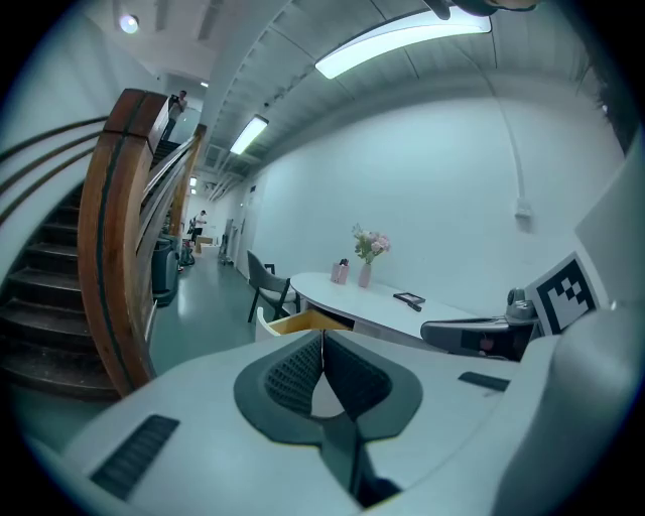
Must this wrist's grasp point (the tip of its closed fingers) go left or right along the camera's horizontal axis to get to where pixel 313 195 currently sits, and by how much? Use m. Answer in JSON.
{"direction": "left", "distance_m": 0.093}

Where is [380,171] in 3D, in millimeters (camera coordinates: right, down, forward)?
(449, -644, 1047)

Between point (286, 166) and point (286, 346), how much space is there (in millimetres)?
2443

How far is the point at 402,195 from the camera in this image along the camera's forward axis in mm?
926

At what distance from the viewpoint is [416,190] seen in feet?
2.824

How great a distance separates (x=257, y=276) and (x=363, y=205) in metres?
0.997

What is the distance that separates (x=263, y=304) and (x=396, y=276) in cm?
170.7

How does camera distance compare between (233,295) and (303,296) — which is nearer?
(303,296)

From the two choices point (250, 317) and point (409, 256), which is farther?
point (250, 317)

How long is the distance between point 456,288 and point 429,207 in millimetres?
505

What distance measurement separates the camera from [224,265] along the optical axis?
11.025 ft

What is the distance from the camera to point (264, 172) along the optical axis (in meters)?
2.621

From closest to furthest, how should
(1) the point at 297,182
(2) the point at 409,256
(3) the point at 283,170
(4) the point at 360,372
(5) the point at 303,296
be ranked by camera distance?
(4) the point at 360,372, (5) the point at 303,296, (2) the point at 409,256, (1) the point at 297,182, (3) the point at 283,170

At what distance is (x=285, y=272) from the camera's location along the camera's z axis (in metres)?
1.776

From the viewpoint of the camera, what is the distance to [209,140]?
79.73 inches

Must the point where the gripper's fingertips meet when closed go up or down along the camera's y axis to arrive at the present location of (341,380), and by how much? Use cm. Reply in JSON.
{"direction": "down", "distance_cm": 2.3}

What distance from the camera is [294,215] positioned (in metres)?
1.752

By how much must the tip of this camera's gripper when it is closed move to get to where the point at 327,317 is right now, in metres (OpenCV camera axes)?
(0.015, 0.232, 0.554)

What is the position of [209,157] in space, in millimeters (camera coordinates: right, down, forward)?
(-2546, -2211, 2630)

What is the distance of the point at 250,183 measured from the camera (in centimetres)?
312.0

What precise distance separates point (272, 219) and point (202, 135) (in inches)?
68.35

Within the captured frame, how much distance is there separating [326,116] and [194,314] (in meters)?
2.826

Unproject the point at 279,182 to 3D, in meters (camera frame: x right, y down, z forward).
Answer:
(-0.637, -1.095, 2.131)

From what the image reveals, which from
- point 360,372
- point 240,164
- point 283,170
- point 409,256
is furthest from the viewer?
point 240,164

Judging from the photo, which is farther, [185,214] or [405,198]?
[185,214]

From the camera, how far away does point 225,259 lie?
347.4 centimetres

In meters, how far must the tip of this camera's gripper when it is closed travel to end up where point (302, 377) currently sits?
0.044
